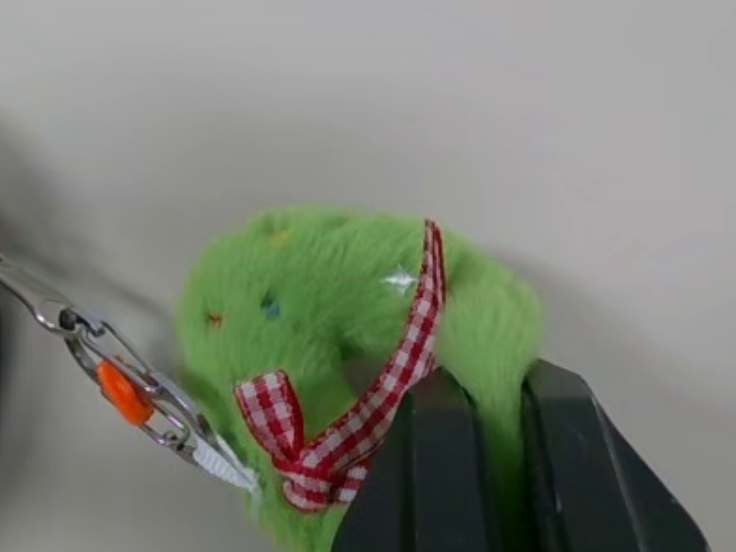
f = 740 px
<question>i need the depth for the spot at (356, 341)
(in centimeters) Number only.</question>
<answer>10.8</answer>
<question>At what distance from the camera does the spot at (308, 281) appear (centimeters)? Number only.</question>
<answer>10.8</answer>
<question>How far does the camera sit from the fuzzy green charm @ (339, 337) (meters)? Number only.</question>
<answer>0.108</answer>
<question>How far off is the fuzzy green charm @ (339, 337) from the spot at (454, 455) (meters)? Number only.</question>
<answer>0.041</answer>
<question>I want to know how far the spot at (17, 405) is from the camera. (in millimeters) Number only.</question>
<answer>135</answer>
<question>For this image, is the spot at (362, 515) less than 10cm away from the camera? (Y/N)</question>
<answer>Y</answer>
